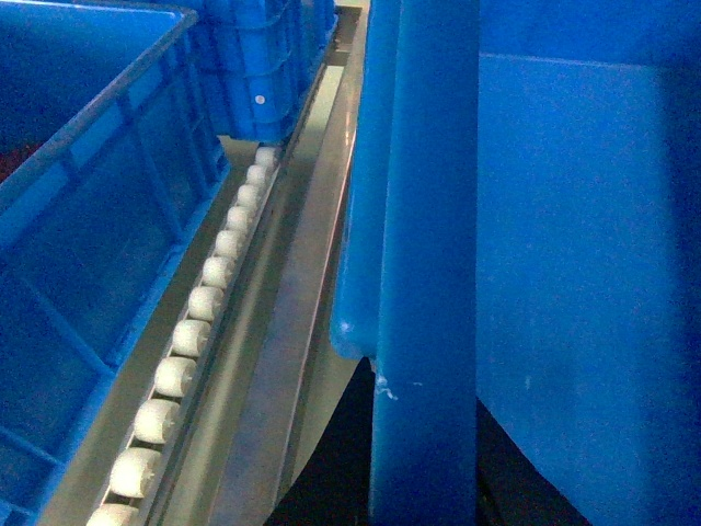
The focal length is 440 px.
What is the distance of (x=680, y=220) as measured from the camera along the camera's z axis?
24.7 cm

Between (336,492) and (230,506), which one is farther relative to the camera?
(230,506)

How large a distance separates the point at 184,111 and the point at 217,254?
0.438 feet

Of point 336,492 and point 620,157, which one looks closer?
point 336,492

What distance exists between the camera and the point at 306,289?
347 mm

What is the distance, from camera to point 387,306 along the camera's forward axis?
67 mm

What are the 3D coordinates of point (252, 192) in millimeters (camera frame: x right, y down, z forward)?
(-118, -86, 482)

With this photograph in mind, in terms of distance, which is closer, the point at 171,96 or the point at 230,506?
the point at 230,506

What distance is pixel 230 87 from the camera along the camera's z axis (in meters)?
0.47

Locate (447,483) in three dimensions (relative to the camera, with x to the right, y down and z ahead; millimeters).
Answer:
(13, 32, 65)

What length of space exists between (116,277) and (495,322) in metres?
0.28

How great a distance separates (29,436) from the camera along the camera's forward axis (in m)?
0.27

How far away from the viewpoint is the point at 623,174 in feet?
0.84

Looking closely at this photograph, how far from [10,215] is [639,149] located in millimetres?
350

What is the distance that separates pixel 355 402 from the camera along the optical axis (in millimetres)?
77

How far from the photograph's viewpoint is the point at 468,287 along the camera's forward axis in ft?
0.23

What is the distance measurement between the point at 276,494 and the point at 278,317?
12.3 centimetres
